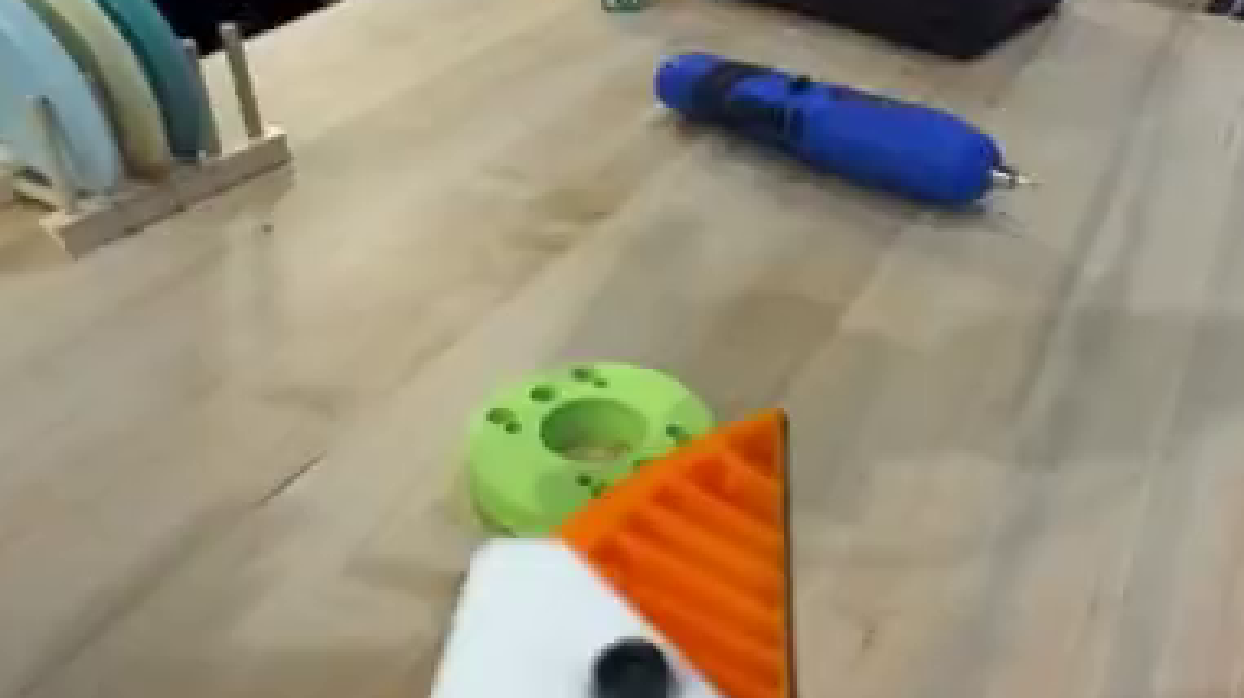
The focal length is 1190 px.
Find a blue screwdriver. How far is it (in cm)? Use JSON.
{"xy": [896, 148], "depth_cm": 60.1}
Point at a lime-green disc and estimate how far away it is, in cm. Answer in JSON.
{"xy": [582, 419], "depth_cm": 43.4}
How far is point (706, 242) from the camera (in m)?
0.576
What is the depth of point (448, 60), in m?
0.747
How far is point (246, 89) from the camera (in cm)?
59.6
